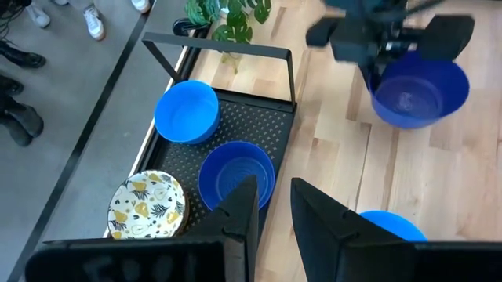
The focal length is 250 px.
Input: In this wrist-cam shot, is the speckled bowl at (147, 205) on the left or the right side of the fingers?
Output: left
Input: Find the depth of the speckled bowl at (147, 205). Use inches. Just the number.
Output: 16.5
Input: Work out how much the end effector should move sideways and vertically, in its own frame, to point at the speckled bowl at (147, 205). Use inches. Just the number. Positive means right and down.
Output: -7.3, 7.3
